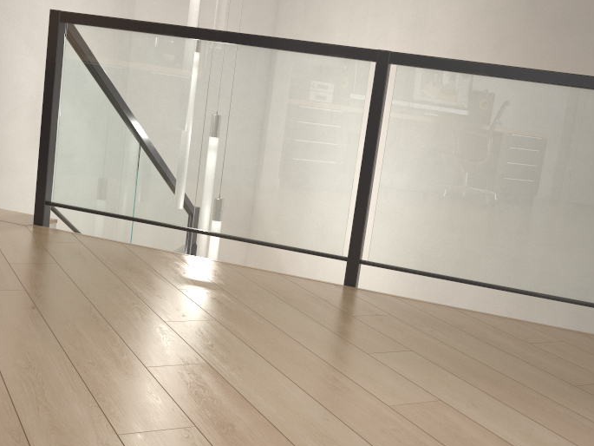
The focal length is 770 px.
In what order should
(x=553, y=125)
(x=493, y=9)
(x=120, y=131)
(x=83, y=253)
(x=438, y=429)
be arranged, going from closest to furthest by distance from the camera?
(x=438, y=429)
(x=553, y=125)
(x=83, y=253)
(x=120, y=131)
(x=493, y=9)

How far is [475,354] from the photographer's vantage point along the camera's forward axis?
2.57m

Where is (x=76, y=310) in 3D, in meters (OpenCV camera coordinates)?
(-0.70, 0.28, 2.49)

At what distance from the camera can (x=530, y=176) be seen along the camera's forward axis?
3057 millimetres

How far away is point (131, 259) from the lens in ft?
10.8

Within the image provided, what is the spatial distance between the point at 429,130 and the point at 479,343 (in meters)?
0.93

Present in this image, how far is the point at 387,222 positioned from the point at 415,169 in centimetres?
25

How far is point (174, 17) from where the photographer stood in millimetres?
6246

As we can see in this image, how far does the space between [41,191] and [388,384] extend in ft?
7.17

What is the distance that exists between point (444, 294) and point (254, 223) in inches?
64.6

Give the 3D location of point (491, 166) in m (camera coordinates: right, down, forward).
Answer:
(0.79, -0.23, 3.10)

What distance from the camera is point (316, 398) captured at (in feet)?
6.59

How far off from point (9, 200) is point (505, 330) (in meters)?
3.41

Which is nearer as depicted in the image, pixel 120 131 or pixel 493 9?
pixel 120 131

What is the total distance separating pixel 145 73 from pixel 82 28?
37 cm

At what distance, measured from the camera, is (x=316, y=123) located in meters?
3.28

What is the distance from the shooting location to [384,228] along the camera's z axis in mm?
3252

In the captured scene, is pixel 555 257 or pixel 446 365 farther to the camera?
pixel 555 257

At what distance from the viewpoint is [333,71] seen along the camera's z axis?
127 inches

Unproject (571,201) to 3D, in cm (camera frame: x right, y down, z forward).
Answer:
(110, -8, 302)

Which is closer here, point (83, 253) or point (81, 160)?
point (83, 253)

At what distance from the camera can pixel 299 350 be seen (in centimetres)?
238

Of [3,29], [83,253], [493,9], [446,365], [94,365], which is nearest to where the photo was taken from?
[94,365]
